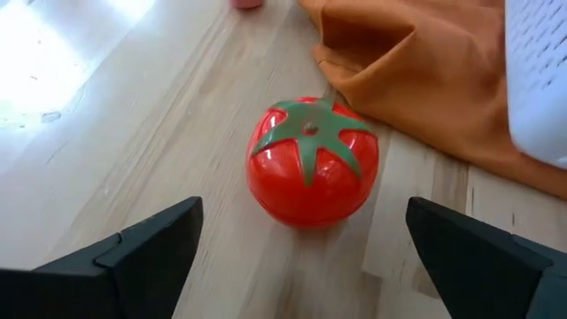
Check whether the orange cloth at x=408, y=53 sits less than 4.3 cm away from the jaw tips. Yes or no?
no
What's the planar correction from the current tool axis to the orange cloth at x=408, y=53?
4.9 cm right / 5.8 cm up
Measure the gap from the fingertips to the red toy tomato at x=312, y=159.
2.3 cm
